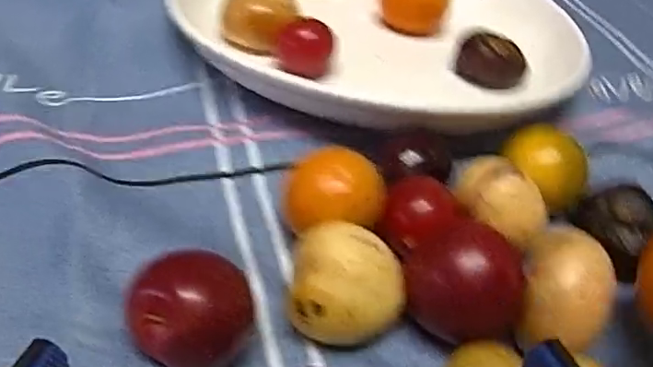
Q1. Measured from the camera's view, what's the offset of the dark brown fruit near (490, 60) from the red fruit near (189, 310) in left/right, up/down and forward/back?
a) 14 centimetres right; 10 centimetres down; 14 centimetres forward
b) 14 centimetres left; 10 centimetres up; 14 centimetres forward
c) 14 centimetres right; 10 centimetres up; 14 centimetres forward
d) 14 centimetres left; 10 centimetres down; 14 centimetres forward
A1. c) 14 centimetres right; 10 centimetres up; 14 centimetres forward

Q2. Which way, left or right, should the yellow-tan round fruit near (347, 293) be dragged across the image to reach the dark brown fruit near (490, 60)?
a) left
b) right
A2. b) right

Q3. Is the 5.7 centimetres opening of the gripper too small for the yellow-tan round fruit near (347, 293)?
a) No
b) Yes
A3. a) No

Q4. Would a finger opening of 6 centimetres be wide enough for the red fruit near (189, 310)?
a) Yes
b) No
A4. a) Yes

Q5. On screen, is the white oval plate near (388, 80) positioned down or up compared with the yellow-tan round fruit near (347, 293)?
a) down
b) up
A5. b) up

Q6. To get the white oval plate near (388, 80) over to the dark brown fruit near (490, 60), would it have to go right or left in the image?
a) left
b) right
A6. b) right

